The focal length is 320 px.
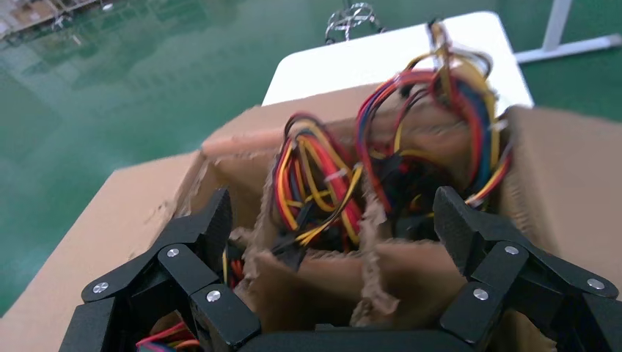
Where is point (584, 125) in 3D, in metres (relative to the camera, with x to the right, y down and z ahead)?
(0.164, -0.033, 0.190)

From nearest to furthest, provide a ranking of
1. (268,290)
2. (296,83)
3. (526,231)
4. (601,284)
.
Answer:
1. (601,284)
2. (526,231)
3. (268,290)
4. (296,83)

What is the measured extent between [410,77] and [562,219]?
0.127 metres

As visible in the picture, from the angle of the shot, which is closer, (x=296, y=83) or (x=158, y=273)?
(x=158, y=273)

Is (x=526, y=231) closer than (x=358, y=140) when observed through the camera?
Yes

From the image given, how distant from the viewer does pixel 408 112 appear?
23.9 cm

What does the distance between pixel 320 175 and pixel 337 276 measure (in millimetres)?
80

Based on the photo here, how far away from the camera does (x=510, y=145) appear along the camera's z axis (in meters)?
0.195

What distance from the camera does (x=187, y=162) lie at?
30.4 centimetres

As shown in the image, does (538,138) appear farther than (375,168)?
No

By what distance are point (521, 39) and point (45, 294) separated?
6.806 ft

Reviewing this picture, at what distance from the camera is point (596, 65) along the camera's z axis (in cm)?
136.4

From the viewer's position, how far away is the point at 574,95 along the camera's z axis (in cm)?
129.9

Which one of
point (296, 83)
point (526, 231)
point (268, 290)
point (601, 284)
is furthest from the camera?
point (296, 83)

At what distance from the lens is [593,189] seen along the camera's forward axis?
163mm

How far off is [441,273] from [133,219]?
252mm

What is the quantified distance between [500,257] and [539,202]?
8.7 centimetres

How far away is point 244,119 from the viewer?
335 millimetres

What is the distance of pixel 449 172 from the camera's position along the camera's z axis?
0.860ft

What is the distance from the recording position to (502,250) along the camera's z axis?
10.3cm

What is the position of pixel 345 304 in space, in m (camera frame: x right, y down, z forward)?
(0.026, 0.095, 0.243)

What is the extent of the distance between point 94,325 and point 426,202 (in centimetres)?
23.7

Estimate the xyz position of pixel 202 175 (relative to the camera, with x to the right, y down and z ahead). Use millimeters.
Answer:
(-102, -4, 299)
